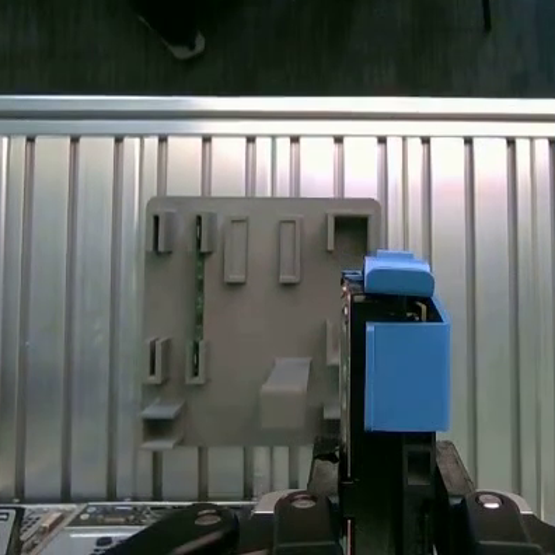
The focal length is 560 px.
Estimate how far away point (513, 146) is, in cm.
51.3
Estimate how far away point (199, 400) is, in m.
0.48
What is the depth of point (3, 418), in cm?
47.8
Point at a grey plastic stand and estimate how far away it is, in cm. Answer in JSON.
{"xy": [241, 293], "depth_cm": 48.3}
